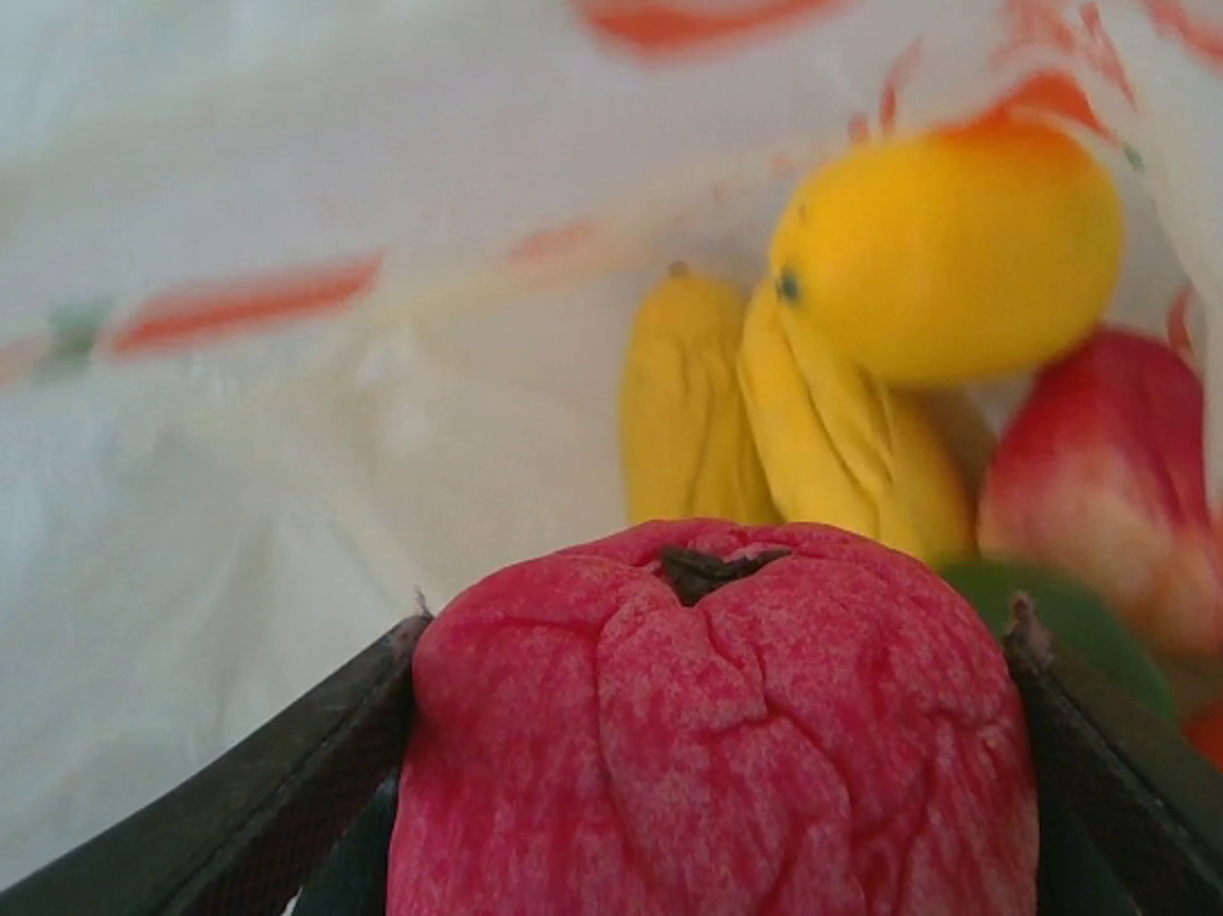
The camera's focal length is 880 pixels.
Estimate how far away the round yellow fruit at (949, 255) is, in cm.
18.5
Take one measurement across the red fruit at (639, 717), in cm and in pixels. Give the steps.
Real size ≈ 5.4 cm
Endpoints: (417, 717), (1022, 717)
Size in the image = 1022 - 417 = 605 px
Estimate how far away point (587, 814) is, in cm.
6.8
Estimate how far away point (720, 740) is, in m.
0.070
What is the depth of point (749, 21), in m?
0.346
